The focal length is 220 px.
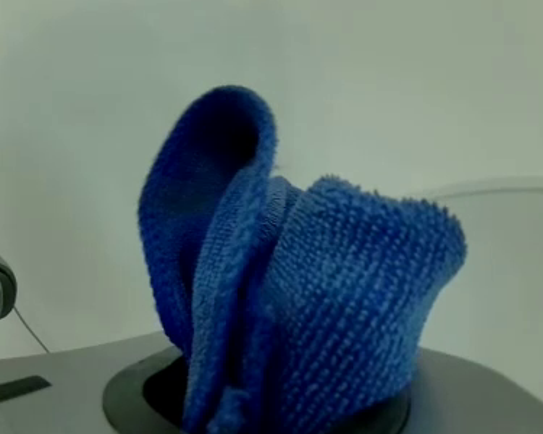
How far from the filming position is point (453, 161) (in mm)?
277

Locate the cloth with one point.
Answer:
(290,297)

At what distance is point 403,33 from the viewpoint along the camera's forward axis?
0.900ft

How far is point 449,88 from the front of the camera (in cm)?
25.4

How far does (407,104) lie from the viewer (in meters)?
0.309

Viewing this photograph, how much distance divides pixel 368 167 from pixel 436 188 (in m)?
0.126

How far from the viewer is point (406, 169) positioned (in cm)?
33.7

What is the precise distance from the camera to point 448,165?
0.934 ft

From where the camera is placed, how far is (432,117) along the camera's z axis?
286 mm

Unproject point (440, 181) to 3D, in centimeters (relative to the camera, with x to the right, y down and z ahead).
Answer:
(26.9, -5.5, 29.8)

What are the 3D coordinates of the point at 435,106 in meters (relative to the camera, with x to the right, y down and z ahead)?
(0.258, -0.172, 0.278)

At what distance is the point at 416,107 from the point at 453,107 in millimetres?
60

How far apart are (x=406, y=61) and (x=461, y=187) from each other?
224 mm

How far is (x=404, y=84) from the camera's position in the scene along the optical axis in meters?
0.302
